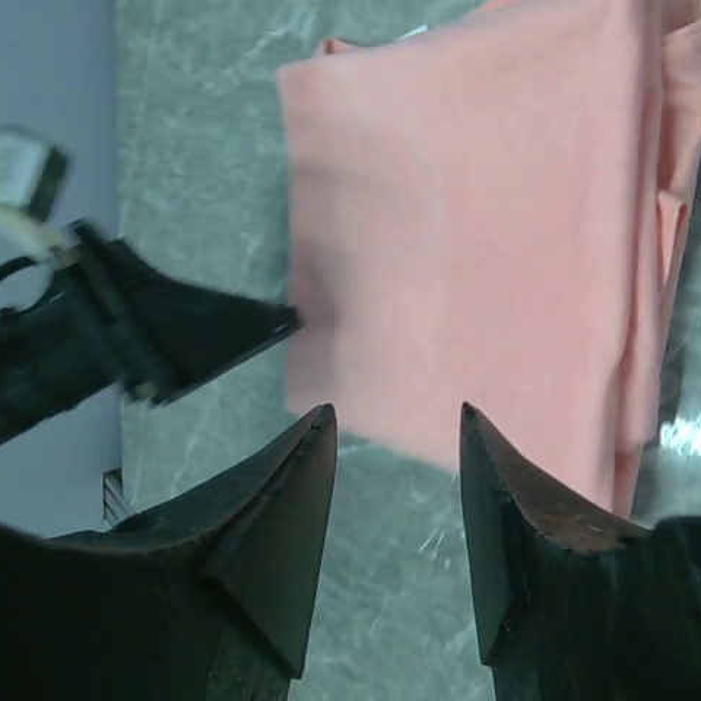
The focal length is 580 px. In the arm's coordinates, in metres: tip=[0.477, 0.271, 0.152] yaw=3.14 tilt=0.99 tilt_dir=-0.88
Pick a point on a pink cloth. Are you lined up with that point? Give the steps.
Pink cloth: pixel (494, 164)
Spot straight below the gripper: (605, 358)
Gap right in the picture ≈ -0.062 m
Gap up in the picture ≈ 0.081 m
Picture right, in the arm's axes = (cos(yaw), sin(yaw)) = (cos(3.14), sin(3.14)) = (-1.000, 0.002)
Picture up, in the arm's axes = (-sin(yaw), cos(yaw)) = (-0.002, -1.000)
Move = gap right × picture right + gap up × picture up = -0.062 × (-1.000, 0.002) + 0.081 × (-0.002, -1.000) = (0.062, -0.081) m
Target = tip + move = (0.477, 0.271) + (0.062, -0.081) = (0.539, 0.190) m
Distance to move = √(0.062² + (-0.081)²) = 0.102 m
Lined up (within 0.02 m)? 0.102 ≥ 0.02, so no
